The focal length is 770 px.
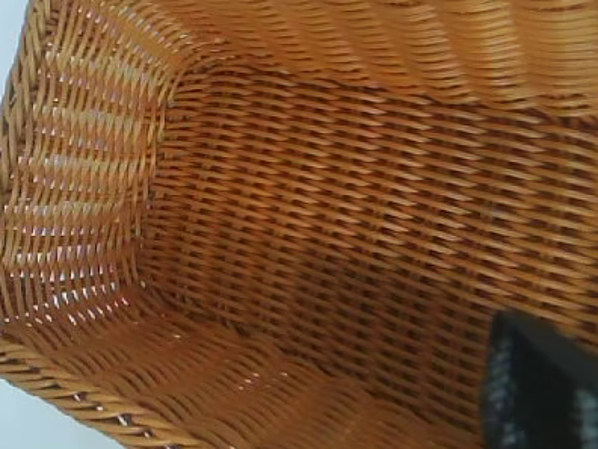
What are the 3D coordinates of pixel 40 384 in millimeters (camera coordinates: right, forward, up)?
(-96, 288, -60)

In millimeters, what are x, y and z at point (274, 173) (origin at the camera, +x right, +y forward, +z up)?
(-11, 350, 23)

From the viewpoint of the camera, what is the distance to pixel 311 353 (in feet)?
1.084

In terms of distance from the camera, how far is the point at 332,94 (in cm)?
33.9

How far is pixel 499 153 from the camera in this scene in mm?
306

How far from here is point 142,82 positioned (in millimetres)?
361

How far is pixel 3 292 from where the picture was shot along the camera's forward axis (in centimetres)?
32.5

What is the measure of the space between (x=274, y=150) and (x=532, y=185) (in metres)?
0.112

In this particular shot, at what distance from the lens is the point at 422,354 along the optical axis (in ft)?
1.016

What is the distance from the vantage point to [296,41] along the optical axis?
0.313 meters

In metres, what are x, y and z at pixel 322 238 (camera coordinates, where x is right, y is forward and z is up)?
(0.010, 0.335, -0.006)

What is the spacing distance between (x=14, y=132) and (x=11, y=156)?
1.1 cm

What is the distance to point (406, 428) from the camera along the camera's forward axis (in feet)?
0.984

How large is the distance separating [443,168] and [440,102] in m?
0.027

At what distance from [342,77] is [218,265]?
0.336ft

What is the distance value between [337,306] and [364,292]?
0.013 meters

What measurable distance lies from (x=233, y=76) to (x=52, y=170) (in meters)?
0.095

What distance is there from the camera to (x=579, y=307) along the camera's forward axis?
0.287 metres
